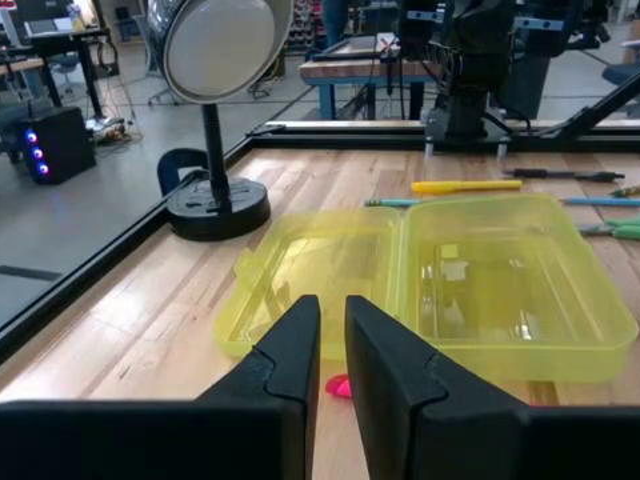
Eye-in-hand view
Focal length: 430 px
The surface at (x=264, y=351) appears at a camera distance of 7cm.
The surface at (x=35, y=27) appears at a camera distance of 358cm.
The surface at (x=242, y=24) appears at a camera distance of 33cm.
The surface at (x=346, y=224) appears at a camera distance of 50cm.
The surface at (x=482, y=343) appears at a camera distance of 27cm.
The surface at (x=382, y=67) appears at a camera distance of 167cm.
